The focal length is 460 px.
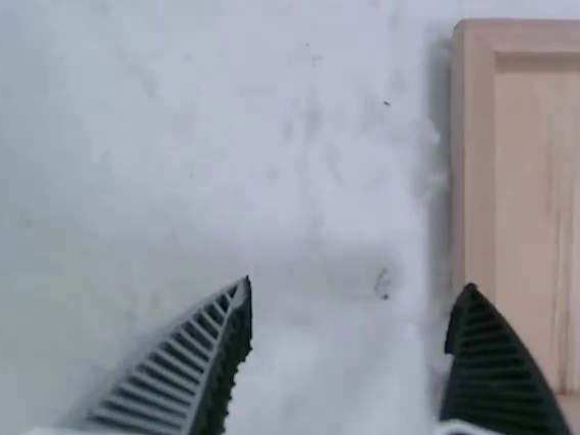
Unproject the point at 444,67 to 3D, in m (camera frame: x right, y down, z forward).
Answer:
(0.047, -0.046, 0.141)

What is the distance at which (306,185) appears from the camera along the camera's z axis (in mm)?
139

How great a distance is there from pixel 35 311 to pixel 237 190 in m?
0.070

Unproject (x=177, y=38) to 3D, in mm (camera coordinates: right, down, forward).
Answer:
(-34, -54, 138)

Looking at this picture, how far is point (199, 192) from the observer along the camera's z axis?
0.451 feet

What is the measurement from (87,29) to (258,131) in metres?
0.060

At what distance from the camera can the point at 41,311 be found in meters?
0.135

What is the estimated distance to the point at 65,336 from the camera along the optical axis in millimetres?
135

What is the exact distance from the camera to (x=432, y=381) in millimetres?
140

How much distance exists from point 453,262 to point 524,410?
57mm

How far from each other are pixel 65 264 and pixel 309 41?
9.9 cm

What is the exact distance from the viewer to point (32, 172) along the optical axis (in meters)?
0.136

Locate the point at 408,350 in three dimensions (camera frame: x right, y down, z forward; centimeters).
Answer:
(3.5, 4.0, 13.9)

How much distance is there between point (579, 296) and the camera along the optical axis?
14.0 centimetres

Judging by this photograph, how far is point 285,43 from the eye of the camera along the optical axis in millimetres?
139

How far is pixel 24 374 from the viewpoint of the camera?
135 mm

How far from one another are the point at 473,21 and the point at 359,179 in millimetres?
54

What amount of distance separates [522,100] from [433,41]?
32 millimetres
